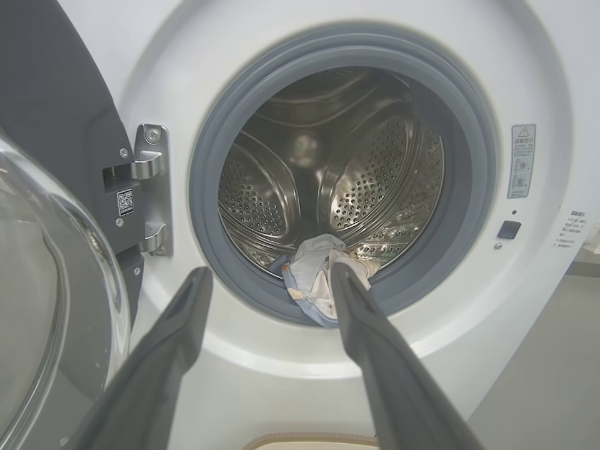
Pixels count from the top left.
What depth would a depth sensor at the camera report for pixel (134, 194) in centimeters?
Roughly 23.9 centimeters
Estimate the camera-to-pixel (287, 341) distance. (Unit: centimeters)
Roughly 40.1 centimeters
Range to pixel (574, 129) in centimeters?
Roughly 29.2 centimeters
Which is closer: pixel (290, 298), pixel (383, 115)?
Pixel (290, 298)
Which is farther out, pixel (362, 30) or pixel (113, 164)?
Pixel (362, 30)
